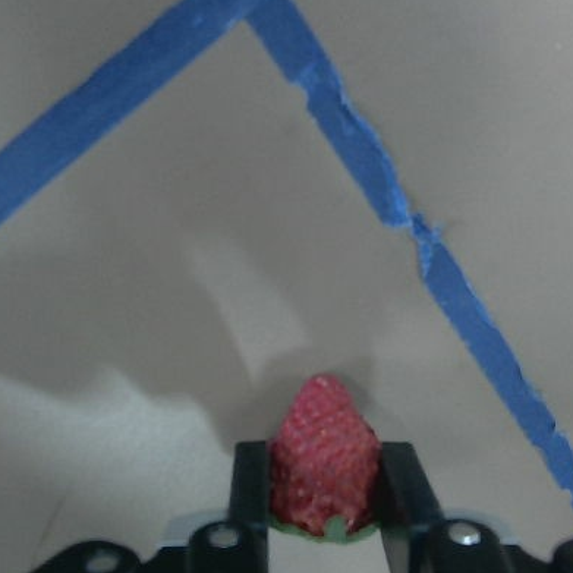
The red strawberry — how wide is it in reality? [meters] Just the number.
0.023

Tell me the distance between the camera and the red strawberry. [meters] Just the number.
0.145

